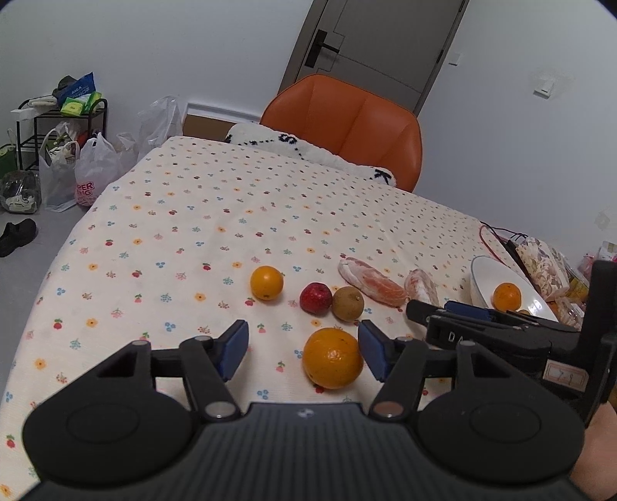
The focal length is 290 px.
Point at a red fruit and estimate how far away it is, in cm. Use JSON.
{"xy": [316, 298], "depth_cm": 21.5}
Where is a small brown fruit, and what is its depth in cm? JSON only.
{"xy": [348, 301], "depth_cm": 21.8}
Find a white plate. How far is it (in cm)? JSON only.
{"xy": [489, 272], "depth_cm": 34.7}
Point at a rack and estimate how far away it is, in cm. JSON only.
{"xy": [97, 112], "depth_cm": 112.6}
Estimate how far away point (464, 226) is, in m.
0.537
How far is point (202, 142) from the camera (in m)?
0.418
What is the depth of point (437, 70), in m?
1.401
